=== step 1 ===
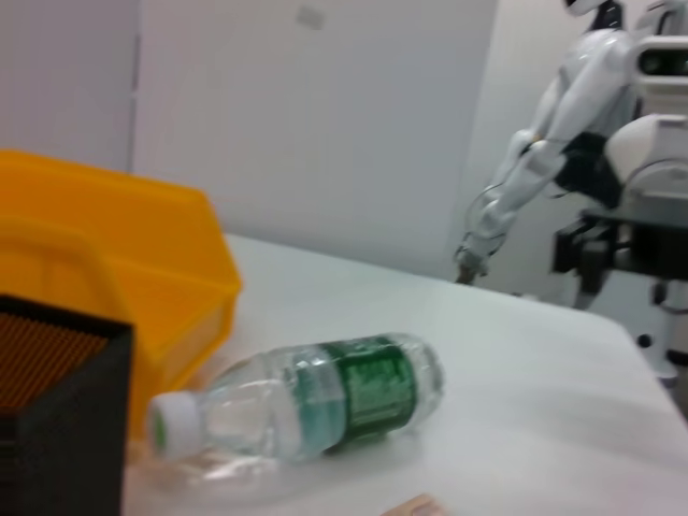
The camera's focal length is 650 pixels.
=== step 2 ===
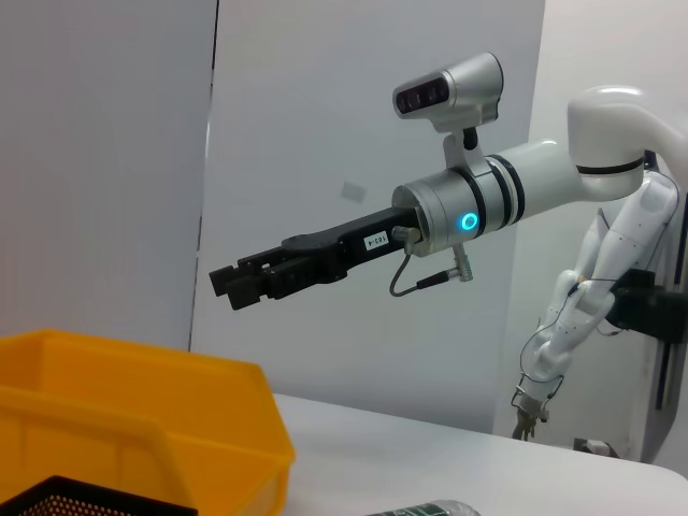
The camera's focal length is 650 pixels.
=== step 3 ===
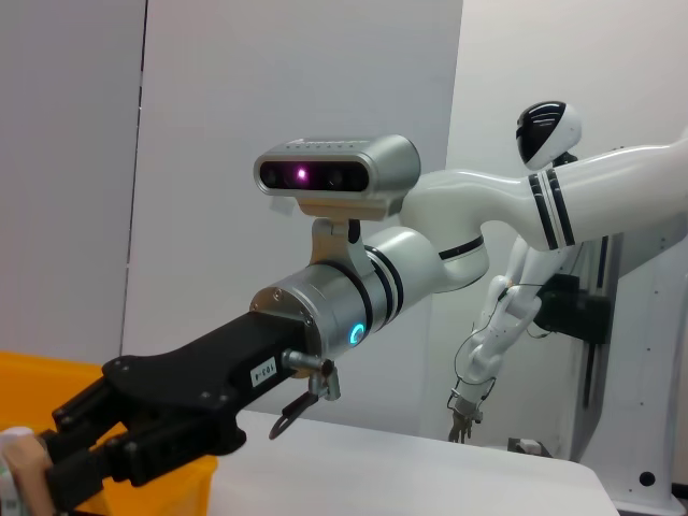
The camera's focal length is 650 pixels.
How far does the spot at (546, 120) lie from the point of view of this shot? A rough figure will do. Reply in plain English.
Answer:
Close to 79 in.
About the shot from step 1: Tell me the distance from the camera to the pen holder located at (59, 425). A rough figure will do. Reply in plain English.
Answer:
About 8 in.
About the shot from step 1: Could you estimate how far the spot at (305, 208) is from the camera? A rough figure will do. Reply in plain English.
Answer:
32 in from the camera.
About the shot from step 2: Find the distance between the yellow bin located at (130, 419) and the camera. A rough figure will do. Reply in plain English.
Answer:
About 14 in.
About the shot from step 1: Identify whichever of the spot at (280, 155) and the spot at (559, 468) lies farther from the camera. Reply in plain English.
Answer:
It's the spot at (280, 155).
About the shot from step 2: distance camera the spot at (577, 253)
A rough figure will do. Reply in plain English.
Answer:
Roughly 100 in from the viewpoint.
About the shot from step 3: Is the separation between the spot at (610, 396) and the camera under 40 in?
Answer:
no
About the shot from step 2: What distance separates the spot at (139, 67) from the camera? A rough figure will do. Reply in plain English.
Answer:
Around 27 in.
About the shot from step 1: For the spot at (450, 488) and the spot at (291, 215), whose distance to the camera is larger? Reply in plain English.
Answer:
the spot at (291, 215)
